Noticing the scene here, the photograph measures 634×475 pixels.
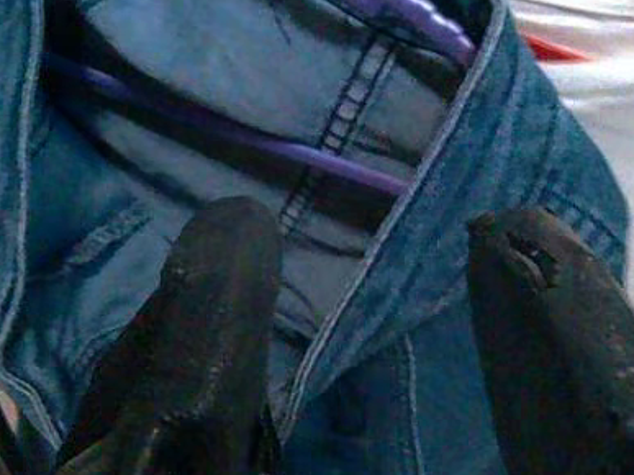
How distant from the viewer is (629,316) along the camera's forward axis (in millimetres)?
70

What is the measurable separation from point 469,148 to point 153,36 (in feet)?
0.334

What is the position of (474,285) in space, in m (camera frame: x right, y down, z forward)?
(0.022, 0.007, 0.096)

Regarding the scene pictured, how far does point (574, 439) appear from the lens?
0.065 meters

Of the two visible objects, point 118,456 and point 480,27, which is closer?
point 118,456

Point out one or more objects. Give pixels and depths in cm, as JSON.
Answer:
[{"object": "jeans", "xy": [215, 69], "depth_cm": 19.5}]

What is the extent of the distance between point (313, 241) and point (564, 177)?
73 mm

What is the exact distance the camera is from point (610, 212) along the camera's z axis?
0.173 meters

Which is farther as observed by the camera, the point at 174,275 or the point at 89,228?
the point at 89,228

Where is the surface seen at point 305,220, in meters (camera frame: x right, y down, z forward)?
(-0.003, -0.005, 0.201)

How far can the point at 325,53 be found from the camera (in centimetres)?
18.6

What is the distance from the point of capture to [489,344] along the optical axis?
8.9 centimetres

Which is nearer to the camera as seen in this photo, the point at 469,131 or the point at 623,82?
the point at 469,131

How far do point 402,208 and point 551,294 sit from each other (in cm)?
8.5

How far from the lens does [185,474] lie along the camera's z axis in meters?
0.062

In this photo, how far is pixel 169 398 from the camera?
2.46 inches

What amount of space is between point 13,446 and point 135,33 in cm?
22.8

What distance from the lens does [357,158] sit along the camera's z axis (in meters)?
0.190
